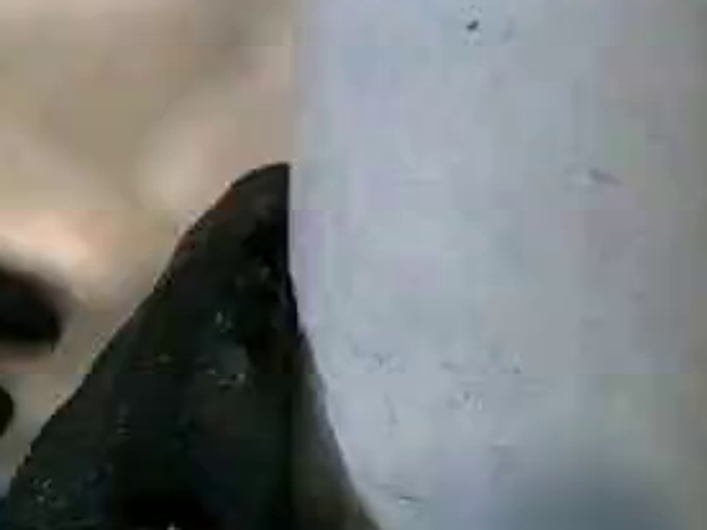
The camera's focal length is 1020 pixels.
Input: From where this photo was taken, how far away is the white tube leg near (x=559, y=52)? Give it in centimeters. Number only.
Output: 6.6
Input: Compute the depth of the spot at (x=480, y=124) in camera coordinates. Give it in centimeters. Number only.
Output: 6.8
Input: The spot at (x=577, y=398) is how far from the white tube leg near (x=559, y=52)? Give it in centimeters. Number only.
Output: 2.4
Input: Compute the depth of the spot at (x=628, y=39) in camera coordinates. Give it in centimeters. Number only.
Output: 6.6
Input: What is the direct line distance between the spot at (x=526, y=98) and the spot at (x=485, y=29)? Give it in centimeters. Number only.
Output: 0.6
